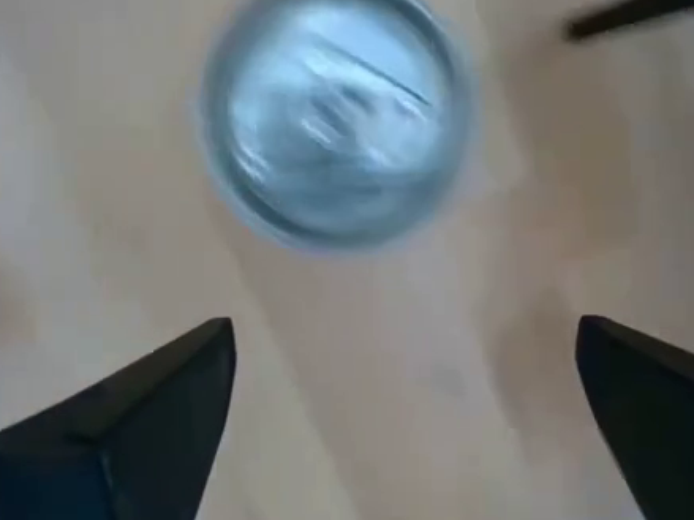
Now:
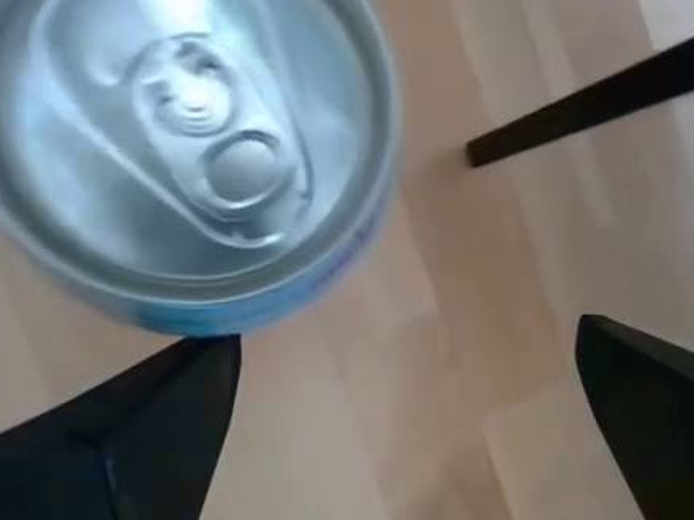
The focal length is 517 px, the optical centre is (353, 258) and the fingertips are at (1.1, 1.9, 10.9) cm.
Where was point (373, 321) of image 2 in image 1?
[468, 189]
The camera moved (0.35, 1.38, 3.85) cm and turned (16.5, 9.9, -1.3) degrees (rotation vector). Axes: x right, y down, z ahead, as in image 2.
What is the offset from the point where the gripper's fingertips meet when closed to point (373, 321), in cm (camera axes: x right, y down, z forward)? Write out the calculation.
In image 1: (468, 189)
Lens distortion: small
Without the rotation = (468, 189) rotated by (-16.5, -9.9, 1.3) degrees = (376, 341)
Shift in y = 341 − 321 = 20 px
Pixels from centre = 341 − 258 = 83 px
Depth = (focal length × move down − pixels from centre × move ahead) ÷ shift = (517 × 1.38 − 83 × 3.85) ÷ 20 = (713.46 − 319.55) ÷ 20 = 393.91 ÷ 20 = 19.7 cm
Right of the camera = (x − centre x) × depth ÷ focal length = (373 − 353) × 19.7 ÷ 517 = 0.8 cm
Down from the camera = (y − centre y) × depth ÷ focal length = (321 − 258) × 19.7 ÷ 517 = 2.4 cm
From the fingertips = (right, down, depth) − fingertips = (0.8, 2.4, 19.7) − (1.1, 1.9, 10.9) = (-0.3, 0.5, 8.8) cm
Between the fingers? no
